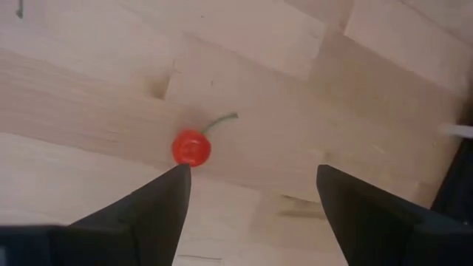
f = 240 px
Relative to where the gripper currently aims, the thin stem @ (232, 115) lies 15 mm left and 5 mm up.
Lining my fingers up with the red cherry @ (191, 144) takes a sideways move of 42 mm left.
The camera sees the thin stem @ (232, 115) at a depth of 183 mm.
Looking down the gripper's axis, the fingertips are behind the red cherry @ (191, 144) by 54 mm.
